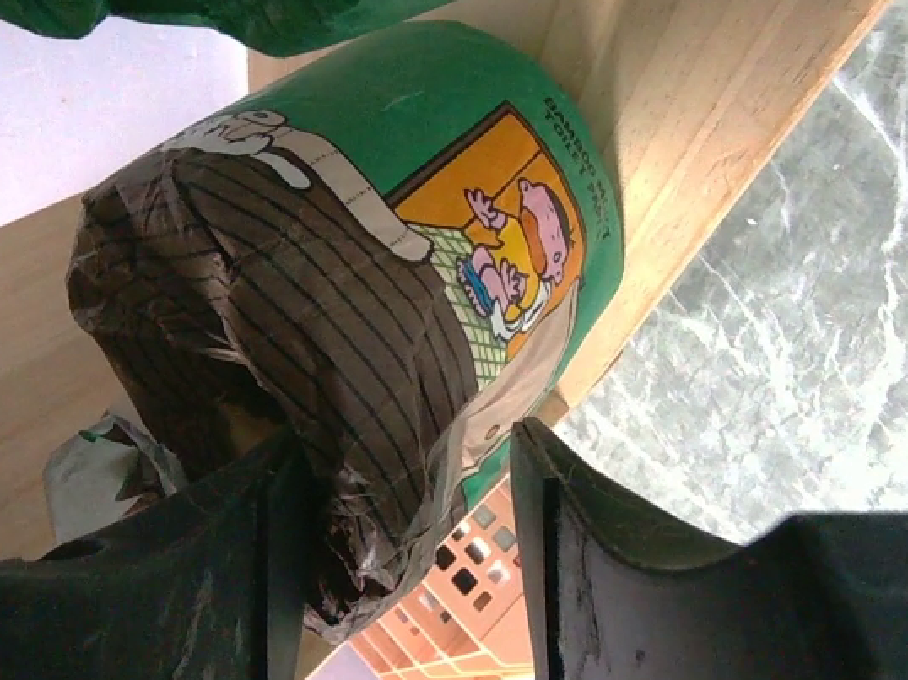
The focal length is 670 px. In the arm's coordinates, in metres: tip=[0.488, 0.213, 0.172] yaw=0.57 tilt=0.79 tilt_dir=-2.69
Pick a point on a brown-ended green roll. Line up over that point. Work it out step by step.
Brown-ended green roll: pixel (400, 186)
Spot straight below the gripper: (615, 281)
Gap right in the picture ~ -0.009 m
Gap up in the picture ~ 0.057 m
Picture right, in the arm's axes = (cos(yaw), sin(yaw)) = (cos(0.57), sin(0.57)) = (0.842, 0.540)
Picture up, in the arm's axes = (-sin(yaw), cos(yaw)) = (-0.540, 0.842)
Move = gap right * picture right + gap up * picture up = -0.009 * (0.842, 0.540) + 0.057 * (-0.540, 0.842) = (-0.038, 0.043) m
Goal = tip + move = (0.488, 0.213) + (-0.038, 0.043) = (0.450, 0.256) m
Distance to move = sqrt((-0.038)**2 + 0.043**2) = 0.057 m
Lined up before moving (within 0.02 m)? 0.057 >= 0.02, so no
